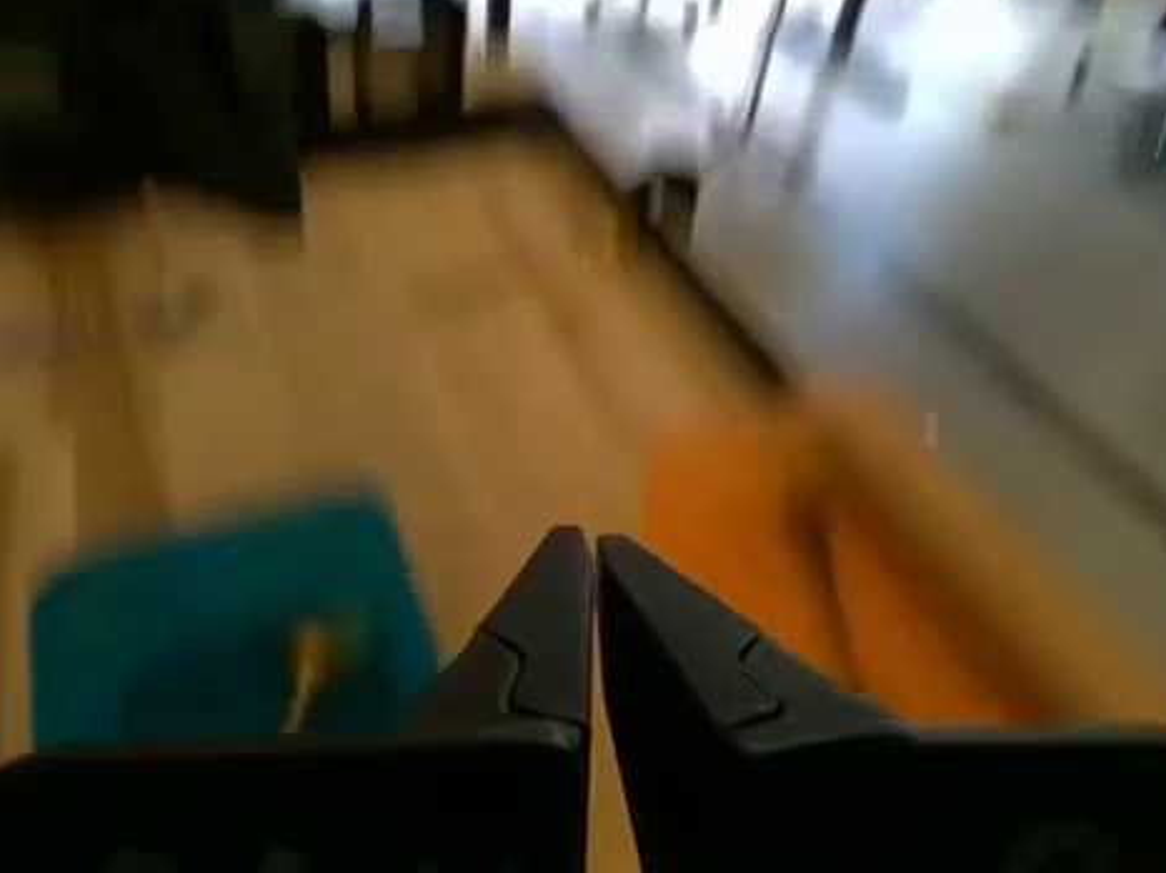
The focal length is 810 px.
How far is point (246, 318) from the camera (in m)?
0.489
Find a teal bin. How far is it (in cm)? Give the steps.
Pixel: (163, 621)
Opposite edges: (32, 634), (422, 610)
Size in pixels = √((422 - 32)² + (634 - 610)²) = 391 px
Physical size ≈ 13.0 cm
Distance from the camera = focal length · physical size / size in pixels = 810 · 13.0 / 391 = 26.9 cm
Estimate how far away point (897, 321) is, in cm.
198.7
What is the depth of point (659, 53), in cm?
301.6
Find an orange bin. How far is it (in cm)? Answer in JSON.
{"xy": [809, 511], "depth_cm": 40.9}
